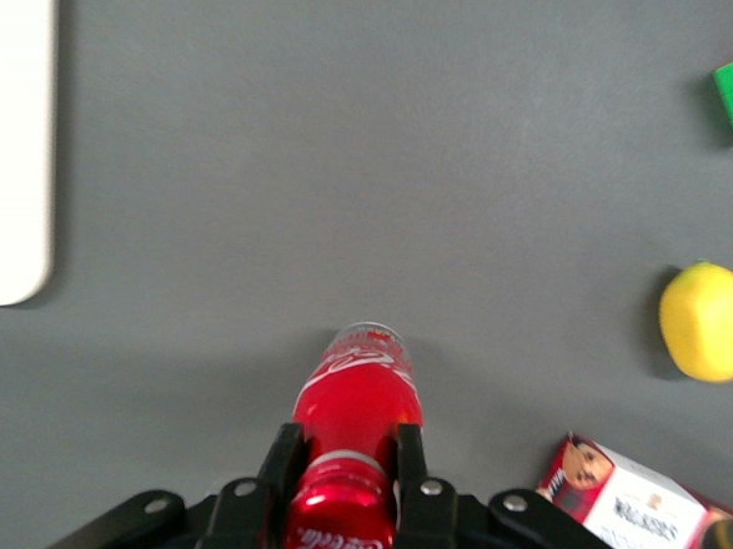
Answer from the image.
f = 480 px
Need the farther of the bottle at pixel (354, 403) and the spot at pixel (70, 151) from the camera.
spot at pixel (70, 151)

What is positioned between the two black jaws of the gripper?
A red bottle

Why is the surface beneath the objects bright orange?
It is grey, not orange.

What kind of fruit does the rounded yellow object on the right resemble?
Lemon

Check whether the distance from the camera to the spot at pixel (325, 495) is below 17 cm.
Yes.

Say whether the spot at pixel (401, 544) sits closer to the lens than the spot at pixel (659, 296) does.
Yes.

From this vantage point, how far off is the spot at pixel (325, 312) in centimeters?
35

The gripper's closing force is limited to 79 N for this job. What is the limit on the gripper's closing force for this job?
The gripper's closing force is limited to 79 N.

